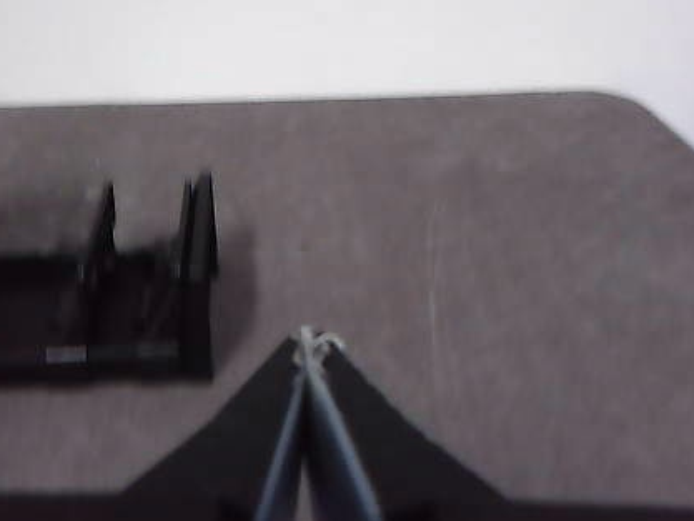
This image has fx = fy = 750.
1. Is the spot at (400, 232) farther from the camera than the spot at (551, 466)? Answer yes or no.
Yes
2. What distance separates the spot at (330, 129) from the camera?
72.1cm
3. Say the depth of the spot at (305, 29).
73.9cm
